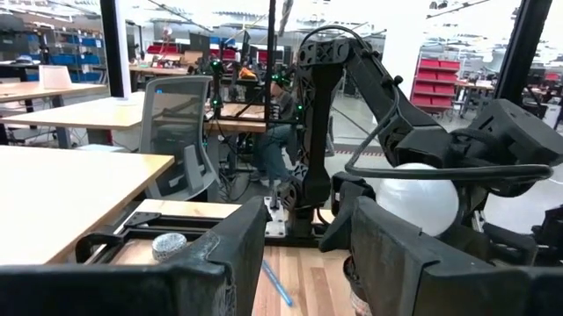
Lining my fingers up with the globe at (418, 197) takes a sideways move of 100 mm to the right.
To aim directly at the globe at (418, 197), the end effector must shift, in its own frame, down.
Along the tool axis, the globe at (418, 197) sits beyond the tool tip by 112 mm.
